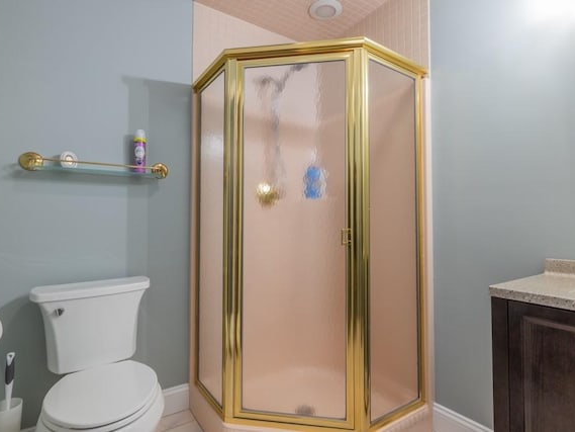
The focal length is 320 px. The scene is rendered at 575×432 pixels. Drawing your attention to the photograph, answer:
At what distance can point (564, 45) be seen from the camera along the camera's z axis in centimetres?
127

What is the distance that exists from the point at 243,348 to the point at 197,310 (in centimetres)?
52

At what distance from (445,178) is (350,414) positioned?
1.23 metres

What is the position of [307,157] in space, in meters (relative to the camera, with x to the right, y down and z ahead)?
(0.10, -0.29, 1.59)

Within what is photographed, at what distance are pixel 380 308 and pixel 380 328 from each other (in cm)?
9

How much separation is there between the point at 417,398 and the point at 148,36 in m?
2.47

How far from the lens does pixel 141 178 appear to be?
1845mm

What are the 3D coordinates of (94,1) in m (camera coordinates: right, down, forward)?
(-1.02, -1.13, 1.73)

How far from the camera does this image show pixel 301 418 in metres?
1.49

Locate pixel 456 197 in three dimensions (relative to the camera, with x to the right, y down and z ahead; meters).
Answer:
(0.86, -0.09, 1.63)

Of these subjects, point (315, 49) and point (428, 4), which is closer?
point (315, 49)

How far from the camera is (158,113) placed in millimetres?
1897

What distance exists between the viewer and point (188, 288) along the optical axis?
6.50 ft

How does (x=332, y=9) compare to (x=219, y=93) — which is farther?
(x=332, y=9)

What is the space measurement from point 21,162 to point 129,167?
45cm

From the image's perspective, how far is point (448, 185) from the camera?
1.66 m

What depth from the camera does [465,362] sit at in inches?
61.9

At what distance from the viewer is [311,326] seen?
159 centimetres

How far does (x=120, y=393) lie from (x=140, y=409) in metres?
0.13

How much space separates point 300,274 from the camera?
162 centimetres

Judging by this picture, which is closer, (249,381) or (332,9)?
(249,381)
